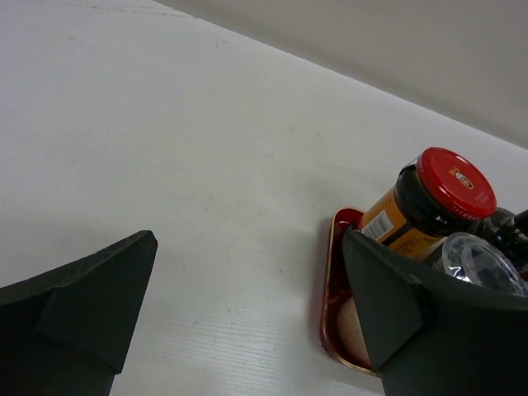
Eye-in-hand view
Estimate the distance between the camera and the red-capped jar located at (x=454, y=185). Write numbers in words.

two hundred thirty-two millimetres

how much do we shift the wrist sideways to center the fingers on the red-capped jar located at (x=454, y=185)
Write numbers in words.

one hundred forty-seven millimetres to the right

